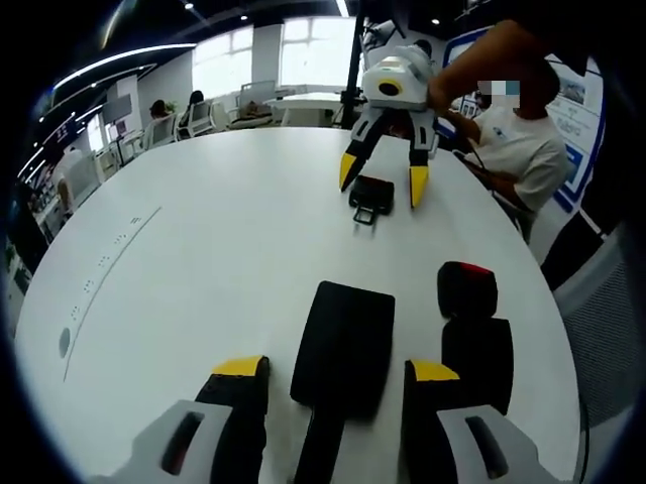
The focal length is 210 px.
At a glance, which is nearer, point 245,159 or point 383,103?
point 383,103

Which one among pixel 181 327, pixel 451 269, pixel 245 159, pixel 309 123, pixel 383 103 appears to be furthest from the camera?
pixel 309 123

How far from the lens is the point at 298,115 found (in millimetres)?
2058

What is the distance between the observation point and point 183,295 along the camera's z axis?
5.80 inches

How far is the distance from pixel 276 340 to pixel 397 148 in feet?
1.659

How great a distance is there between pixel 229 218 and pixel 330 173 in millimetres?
170

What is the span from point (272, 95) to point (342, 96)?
6.720 ft

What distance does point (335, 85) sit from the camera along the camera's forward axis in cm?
309.0

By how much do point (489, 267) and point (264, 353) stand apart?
0.241 metres

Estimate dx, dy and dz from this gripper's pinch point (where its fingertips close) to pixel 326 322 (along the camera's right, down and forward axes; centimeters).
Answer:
(-0.7, -2.3, 0.0)

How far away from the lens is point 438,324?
0.487ft

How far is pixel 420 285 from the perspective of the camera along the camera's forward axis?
0.174 m

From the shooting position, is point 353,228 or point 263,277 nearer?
point 263,277

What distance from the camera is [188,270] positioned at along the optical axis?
0.166 meters

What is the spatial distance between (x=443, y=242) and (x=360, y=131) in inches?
6.91

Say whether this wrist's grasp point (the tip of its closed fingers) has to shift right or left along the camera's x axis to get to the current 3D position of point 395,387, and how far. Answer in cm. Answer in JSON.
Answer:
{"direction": "right", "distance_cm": 3.6}

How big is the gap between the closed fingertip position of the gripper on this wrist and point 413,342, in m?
0.059

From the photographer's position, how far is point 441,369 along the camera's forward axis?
87 millimetres

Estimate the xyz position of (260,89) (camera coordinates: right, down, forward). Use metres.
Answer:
(-0.925, -2.187, 1.977)

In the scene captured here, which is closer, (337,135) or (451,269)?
(451,269)

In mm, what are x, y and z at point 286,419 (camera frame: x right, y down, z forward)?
(-28, 95, 97)

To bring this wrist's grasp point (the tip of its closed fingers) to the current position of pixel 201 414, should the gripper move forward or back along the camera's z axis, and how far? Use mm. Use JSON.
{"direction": "back", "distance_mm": 66}

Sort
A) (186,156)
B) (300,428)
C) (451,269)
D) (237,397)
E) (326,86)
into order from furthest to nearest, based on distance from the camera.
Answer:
(326,86)
(186,156)
(451,269)
(300,428)
(237,397)

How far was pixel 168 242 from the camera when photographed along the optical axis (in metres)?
0.189

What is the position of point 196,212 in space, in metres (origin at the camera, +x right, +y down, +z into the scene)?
(-0.175, -0.060, 0.228)

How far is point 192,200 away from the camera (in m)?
0.249

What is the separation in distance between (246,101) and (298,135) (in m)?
2.504
